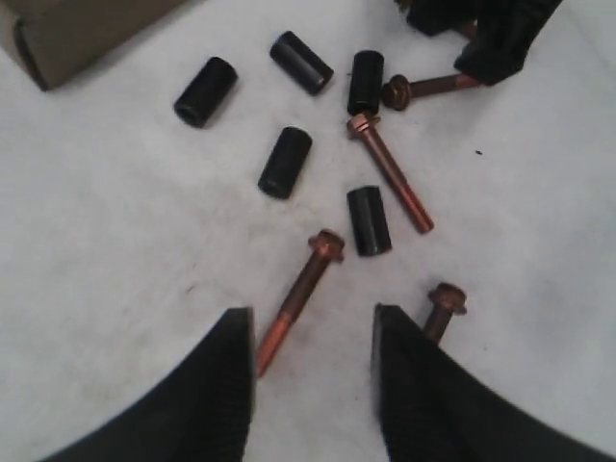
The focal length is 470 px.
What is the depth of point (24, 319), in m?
0.200
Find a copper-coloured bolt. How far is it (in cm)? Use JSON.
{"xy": [360, 125], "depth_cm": 23.7}
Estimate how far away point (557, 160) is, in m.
0.279
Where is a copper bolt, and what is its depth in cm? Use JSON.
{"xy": [328, 244], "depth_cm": 21.8}
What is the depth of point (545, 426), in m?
0.069
